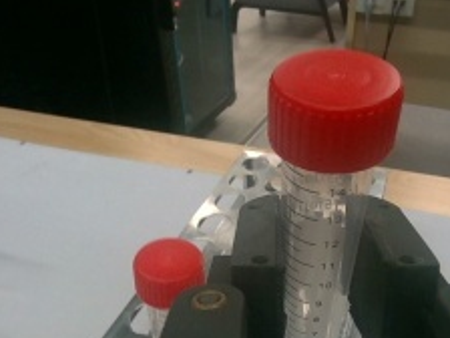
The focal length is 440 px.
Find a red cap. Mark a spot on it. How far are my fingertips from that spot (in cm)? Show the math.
Where the fingertips would meet: at (319, 262), depth ~ 11.2 cm
Red cap: at (336, 89), depth ~ 6.0 cm
Forward = object depth - fingertip depth = 6.0 - 11.2 = -5.2 cm
Right of the fingertips ~ -0.2 cm
Down from the fingertips ~ -2.7 cm
Total distance = sqrt(forward**2 + right**2 + down**2) = sqrt((-5.2)**2 + (-0.2)**2 + (-2.7)**2) = 5.9 cm
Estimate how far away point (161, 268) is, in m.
0.128
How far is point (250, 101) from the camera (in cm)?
235.6
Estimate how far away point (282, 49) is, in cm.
313.7
